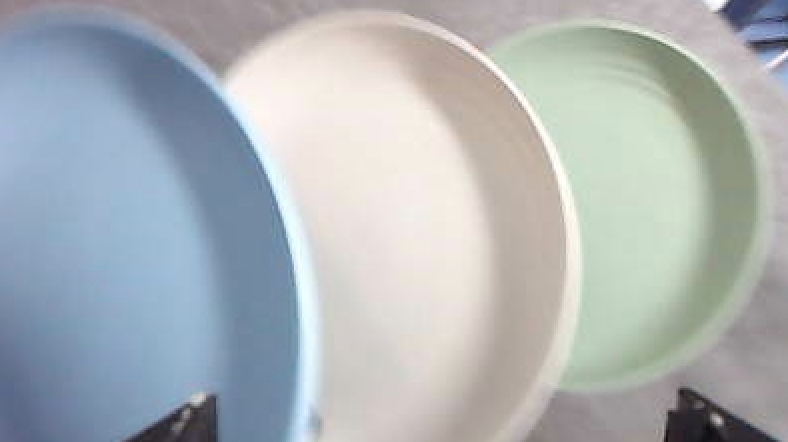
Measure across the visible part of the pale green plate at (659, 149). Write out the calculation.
Actual size ≈ 18.4 cm
Edge pixels: (610, 22), (682, 363)
Apparent size = √((682 - 610)² + (363 - 22)²) = 349 px
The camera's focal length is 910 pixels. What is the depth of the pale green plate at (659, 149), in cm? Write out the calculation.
Depth = focal length × actual size / apparent size = 910 × 18.4 / 349 = 48.0 cm
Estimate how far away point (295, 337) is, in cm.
25.7
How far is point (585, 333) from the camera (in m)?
0.490
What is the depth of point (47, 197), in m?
0.314
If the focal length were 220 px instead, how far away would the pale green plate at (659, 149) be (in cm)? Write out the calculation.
Depth = focal length × actual size / apparent size = 220 × 18.4 / 349 = 11.6 cm
